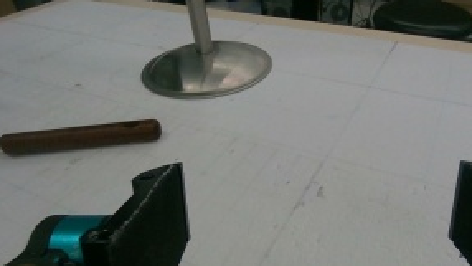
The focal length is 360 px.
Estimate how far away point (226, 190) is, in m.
0.257
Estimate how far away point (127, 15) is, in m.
0.577
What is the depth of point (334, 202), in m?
0.244
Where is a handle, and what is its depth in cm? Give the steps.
Position in the image: (139, 131)
Endpoints: (1, 145), (160, 129)
Size in pixels = √((160 − 1)² + (145 − 129)²) = 160 px
True size ≈ 12.7 cm
Distance = focal length × true size / size in pixels = 360 × 12.7 / 160 = 28.6 cm
